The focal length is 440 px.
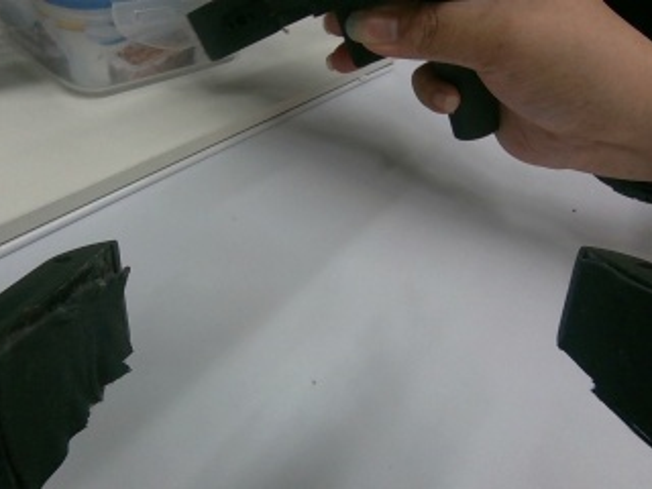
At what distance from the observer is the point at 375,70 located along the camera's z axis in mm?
345

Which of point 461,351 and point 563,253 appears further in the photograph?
point 563,253

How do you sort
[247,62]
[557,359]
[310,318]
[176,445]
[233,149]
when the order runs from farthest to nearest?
[247,62], [233,149], [557,359], [310,318], [176,445]

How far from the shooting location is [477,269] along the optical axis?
0.734 ft

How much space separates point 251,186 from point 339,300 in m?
0.075

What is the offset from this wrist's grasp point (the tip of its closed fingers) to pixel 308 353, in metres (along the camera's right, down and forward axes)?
(-0.010, 0.034, 0.051)

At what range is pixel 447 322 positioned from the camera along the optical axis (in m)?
0.194

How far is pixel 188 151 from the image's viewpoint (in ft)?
0.688

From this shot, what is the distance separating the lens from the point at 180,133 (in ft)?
0.687

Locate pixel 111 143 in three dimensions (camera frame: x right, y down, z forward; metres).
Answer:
(-0.096, -0.045, 0.191)

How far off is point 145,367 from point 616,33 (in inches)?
8.52

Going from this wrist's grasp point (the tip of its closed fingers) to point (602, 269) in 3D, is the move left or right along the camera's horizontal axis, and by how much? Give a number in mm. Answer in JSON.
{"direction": "right", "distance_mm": 47}

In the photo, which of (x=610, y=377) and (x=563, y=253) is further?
(x=563, y=253)

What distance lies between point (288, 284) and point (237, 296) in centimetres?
2.2

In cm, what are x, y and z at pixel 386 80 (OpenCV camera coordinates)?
(4.6, -12.7, 34.4)

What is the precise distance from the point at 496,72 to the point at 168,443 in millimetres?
185

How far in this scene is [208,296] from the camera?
0.553ft

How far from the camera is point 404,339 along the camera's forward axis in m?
0.182

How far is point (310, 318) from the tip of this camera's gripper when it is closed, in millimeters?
67

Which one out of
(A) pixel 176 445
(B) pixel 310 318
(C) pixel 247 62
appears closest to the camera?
(A) pixel 176 445

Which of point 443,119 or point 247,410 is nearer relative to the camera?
point 247,410

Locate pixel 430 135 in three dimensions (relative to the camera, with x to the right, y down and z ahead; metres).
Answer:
(0.071, -0.074, 0.304)

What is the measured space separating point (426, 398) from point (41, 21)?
226 millimetres

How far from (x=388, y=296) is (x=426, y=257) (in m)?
0.036

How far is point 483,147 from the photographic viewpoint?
312 millimetres

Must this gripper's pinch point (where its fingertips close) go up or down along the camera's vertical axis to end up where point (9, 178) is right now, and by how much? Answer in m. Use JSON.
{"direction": "up", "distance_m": 0.032}

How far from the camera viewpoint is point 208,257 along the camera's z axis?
0.180 m
